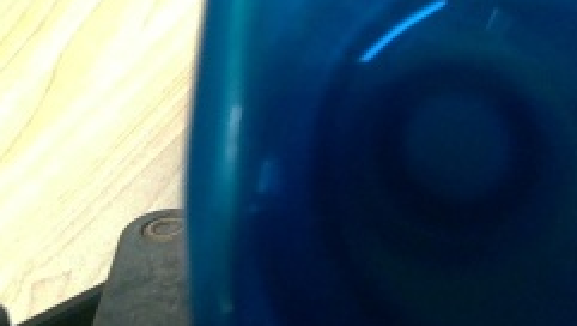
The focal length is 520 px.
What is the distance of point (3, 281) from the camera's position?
199 millimetres

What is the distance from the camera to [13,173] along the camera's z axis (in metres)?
0.206

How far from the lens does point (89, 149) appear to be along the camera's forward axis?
204mm

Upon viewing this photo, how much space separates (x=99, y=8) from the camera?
213 mm

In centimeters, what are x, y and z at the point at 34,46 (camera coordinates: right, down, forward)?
(-10.1, -4.7, 21.4)

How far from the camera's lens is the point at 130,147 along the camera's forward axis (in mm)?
202

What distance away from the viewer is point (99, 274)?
0.640 ft

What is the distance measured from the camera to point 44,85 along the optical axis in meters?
0.210

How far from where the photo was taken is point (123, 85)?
206 mm

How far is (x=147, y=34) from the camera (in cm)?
20.9
